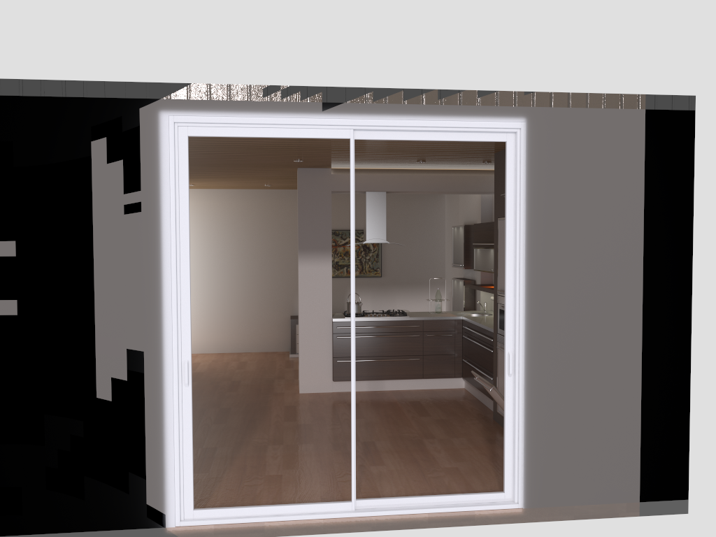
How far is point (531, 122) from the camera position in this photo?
13.5 ft

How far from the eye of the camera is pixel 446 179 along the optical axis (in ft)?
24.8

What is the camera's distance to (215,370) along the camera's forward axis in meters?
8.86

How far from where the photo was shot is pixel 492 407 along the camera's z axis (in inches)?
261

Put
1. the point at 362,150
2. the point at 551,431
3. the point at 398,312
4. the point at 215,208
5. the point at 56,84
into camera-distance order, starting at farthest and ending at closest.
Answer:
the point at 215,208, the point at 398,312, the point at 362,150, the point at 551,431, the point at 56,84

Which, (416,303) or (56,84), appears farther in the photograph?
(416,303)

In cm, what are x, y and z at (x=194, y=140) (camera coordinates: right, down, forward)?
(-141, -111, 537)

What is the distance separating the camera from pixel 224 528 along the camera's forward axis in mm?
3984

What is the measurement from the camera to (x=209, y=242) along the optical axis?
10.2 meters

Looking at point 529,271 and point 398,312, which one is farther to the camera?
point 398,312

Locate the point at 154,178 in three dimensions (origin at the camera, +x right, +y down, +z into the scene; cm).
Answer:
(-126, -56, 385)

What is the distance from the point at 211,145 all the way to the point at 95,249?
2.09 metres

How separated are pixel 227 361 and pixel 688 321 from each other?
22.4 ft

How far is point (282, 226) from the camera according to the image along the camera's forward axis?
10283 millimetres

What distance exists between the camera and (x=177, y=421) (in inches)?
155

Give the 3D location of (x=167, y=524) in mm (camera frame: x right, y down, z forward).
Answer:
(-1212, 1625, 3943)

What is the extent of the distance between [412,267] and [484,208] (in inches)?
104

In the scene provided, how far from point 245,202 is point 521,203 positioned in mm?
6782

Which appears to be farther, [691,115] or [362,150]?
[362,150]

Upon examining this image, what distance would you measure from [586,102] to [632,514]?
2.84 meters

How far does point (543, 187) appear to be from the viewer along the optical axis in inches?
163

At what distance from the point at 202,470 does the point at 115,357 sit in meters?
1.52

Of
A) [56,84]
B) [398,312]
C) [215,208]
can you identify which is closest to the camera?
[56,84]
